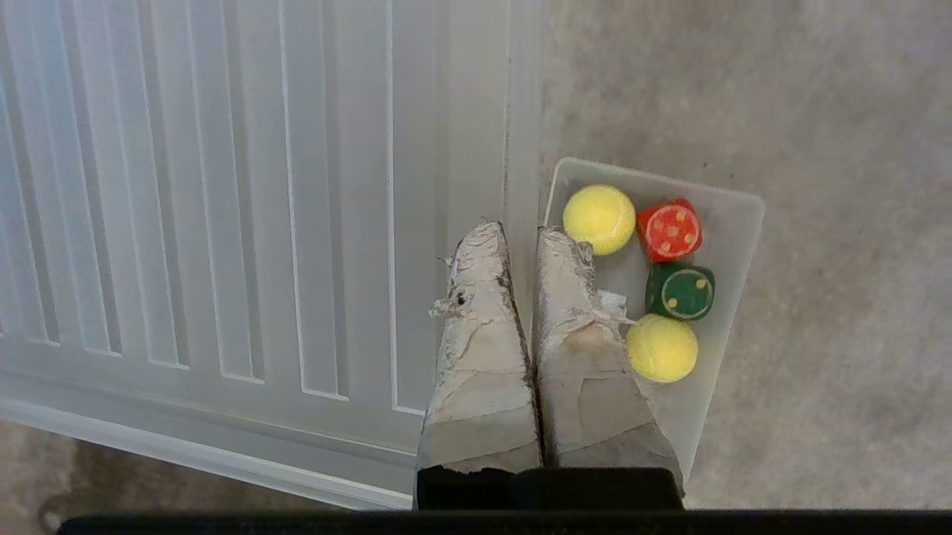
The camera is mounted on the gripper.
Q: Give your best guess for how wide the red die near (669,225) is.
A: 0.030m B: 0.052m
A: B
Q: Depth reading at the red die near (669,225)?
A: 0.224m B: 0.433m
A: B
